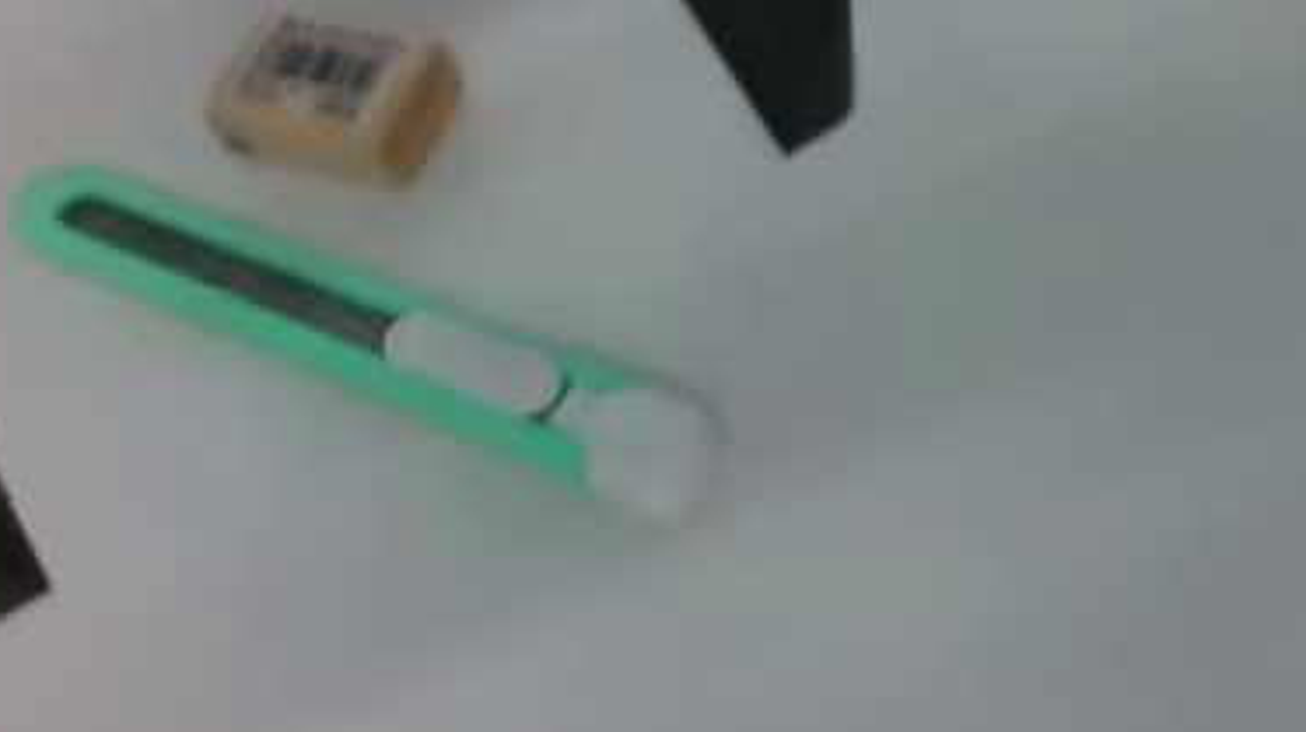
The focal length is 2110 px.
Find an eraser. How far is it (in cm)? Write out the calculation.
Position in the image: (316, 96)
Edges: (221, 78), (448, 120)
Size in pixels = √((448 - 221)² + (120 - 78)²) = 231 px
Actual size ≈ 3.5 cm
Distance = focal length · actual size / size in pixels = 2110 · 3.5 / 231 = 32.0 cm
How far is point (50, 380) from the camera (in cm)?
31.4
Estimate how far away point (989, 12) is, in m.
0.320
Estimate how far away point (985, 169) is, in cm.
30.3
